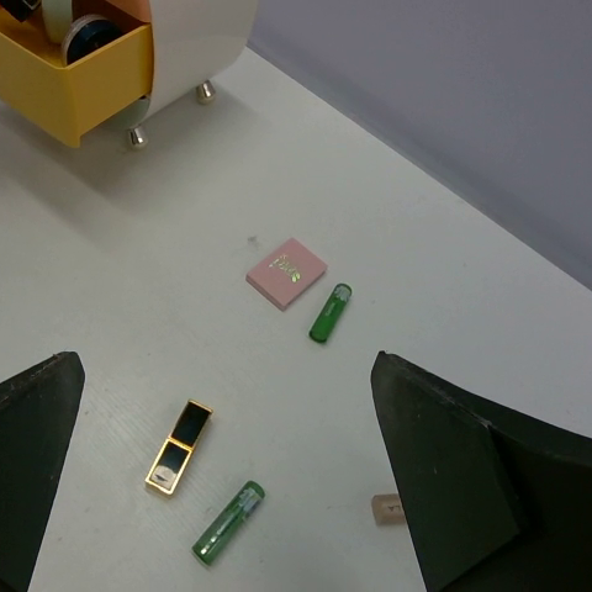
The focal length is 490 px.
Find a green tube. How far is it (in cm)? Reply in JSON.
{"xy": [221, 530], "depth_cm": 35.9}
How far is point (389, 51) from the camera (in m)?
0.603
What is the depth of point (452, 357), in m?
0.481
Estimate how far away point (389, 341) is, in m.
0.481
